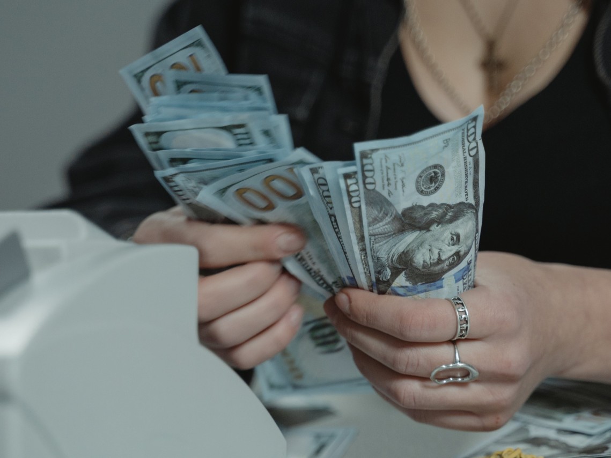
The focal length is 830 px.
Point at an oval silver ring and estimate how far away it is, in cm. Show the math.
Pixel: (455, 367)
Opposite edges: (431, 374), (475, 368)
Span in pixels = sqrt((475 - 431)**2 + (374 - 368)**2) = 44 px
Real span ~ 2.2 cm
Distance from the camera = focal length * real span / span in pixels = 830 * 2.2 / 44 = 41.5 cm
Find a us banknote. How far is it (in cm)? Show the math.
Pixel: (423, 207)
Opposite edges: (412, 294), (434, 127)
Span in pixels = sqrt((434 - 412)**2 + (294 - 127)**2) = 168 px
Real span ~ 8.1 cm
Distance from the camera = focal length * real span / span in pixels = 830 * 8.1 / 168 = 40.0 cm
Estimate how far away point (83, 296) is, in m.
0.295
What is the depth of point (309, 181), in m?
0.394
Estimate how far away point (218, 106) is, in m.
0.417
